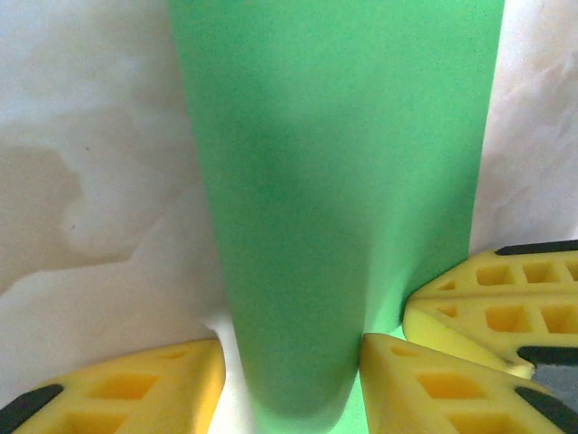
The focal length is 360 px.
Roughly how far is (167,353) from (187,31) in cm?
6.5

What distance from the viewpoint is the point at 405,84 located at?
0.280 ft

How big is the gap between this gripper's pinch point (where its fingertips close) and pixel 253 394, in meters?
0.021

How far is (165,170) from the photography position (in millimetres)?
68

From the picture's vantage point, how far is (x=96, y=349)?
75mm

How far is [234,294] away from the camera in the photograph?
8.6cm

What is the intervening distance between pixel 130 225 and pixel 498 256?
11.6cm

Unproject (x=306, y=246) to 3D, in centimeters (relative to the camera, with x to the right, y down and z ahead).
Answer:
(0.6, 0.6, 8.7)

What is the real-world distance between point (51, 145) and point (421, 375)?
0.262ft

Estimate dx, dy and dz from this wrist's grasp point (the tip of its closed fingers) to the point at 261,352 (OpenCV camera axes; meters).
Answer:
(-0.007, 0.001, 0.002)

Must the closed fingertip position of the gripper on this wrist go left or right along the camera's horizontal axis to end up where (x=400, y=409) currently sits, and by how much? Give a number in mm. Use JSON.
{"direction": "right", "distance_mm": 21}

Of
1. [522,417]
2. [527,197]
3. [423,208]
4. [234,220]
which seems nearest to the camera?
[522,417]

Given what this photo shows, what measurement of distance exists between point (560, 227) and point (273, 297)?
0.452 feet

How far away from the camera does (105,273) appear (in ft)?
0.229

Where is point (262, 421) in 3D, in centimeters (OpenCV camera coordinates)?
(-0.6, 6.2, 10.9)

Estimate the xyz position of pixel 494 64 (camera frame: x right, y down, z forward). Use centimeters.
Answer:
(5.8, -4.3, 9.7)

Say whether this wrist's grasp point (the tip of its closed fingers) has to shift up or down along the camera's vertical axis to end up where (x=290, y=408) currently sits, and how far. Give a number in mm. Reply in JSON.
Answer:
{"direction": "down", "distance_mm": 24}

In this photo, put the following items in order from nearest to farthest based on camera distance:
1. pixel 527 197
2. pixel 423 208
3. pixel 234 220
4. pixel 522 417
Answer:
pixel 522 417 < pixel 234 220 < pixel 423 208 < pixel 527 197

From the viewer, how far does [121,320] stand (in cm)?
7.5

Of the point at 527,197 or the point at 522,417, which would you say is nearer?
the point at 522,417

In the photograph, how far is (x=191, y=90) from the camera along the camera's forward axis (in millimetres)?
64

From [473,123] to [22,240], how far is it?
0.113 meters

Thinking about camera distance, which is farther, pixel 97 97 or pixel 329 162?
pixel 329 162

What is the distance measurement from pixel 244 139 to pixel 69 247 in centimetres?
3.8

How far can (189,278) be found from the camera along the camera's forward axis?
3.10 inches

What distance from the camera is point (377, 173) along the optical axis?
92 mm

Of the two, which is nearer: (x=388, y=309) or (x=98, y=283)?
(x=98, y=283)
